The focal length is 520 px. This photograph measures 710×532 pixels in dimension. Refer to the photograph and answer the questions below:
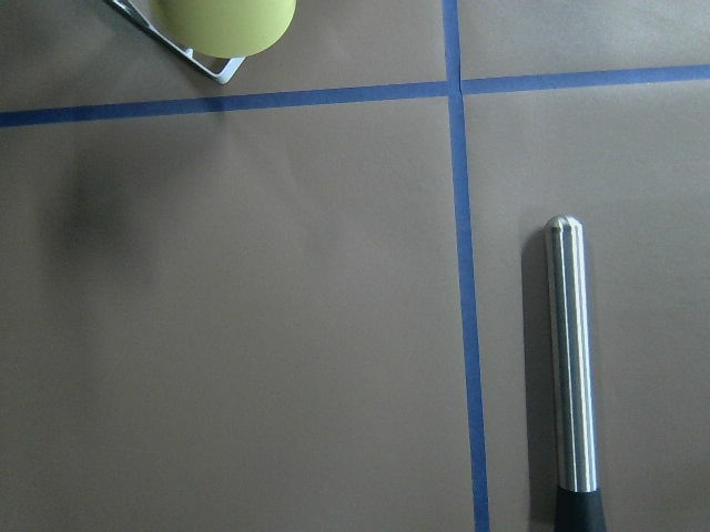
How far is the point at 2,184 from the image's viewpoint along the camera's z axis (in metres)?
0.342

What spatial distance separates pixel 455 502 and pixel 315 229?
8.02 inches

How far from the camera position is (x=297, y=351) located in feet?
1.123

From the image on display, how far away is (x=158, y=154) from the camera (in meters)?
0.342

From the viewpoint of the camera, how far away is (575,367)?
12.90 inches

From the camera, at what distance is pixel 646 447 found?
342mm

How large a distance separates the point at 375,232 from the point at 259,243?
3.05 inches

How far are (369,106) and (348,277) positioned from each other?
114 millimetres

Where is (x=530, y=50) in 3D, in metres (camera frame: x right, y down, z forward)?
(0.116, -0.144, 0.340)

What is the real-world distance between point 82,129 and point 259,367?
19.7 centimetres

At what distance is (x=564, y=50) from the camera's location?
0.340 metres

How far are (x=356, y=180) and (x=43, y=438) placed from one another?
27.1 centimetres

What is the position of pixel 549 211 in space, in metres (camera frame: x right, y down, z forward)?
(0.128, -0.038, 0.341)

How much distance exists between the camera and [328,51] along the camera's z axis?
13.42 inches

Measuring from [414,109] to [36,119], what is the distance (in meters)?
0.251

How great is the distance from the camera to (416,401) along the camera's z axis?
342mm

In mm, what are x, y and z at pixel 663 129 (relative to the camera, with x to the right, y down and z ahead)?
(204, -93, 340)

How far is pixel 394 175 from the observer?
0.341 metres
